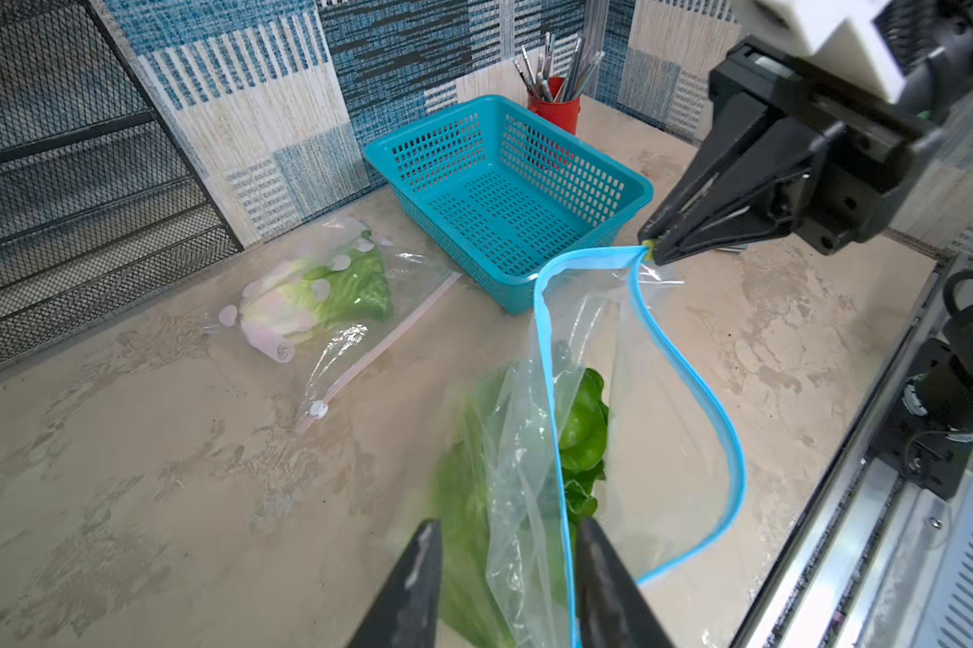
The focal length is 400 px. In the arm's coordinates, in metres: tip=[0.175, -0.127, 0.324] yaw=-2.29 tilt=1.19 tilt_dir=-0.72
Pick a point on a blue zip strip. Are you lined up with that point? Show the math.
Blue zip strip: at (622, 257)
Going straight down, the gripper lands at: (515, 638)
Offset right in the image ≈ 0.057 m
Offset up in the image ≈ 0.127 m
Image right, in the arm's axes = (cos(yaw), sin(yaw)) = (cos(-2.29), sin(-2.29)) = (-0.659, -0.752)
Image up, in the arm's axes = (-sin(yaw), cos(yaw)) = (0.752, -0.659)
Move = offset right × image right + offset up × image up = 0.057 × (-0.659, -0.752) + 0.127 × (0.752, -0.659) = (0.058, -0.127) m
New position = tip + move = (0.175, -0.127) + (0.058, -0.127) = (0.233, -0.254) m
Length of the move = √(0.058² + (-0.127)²) = 0.140 m
Lined up (within 0.02 m)? 0.140 ≥ 0.02, so no
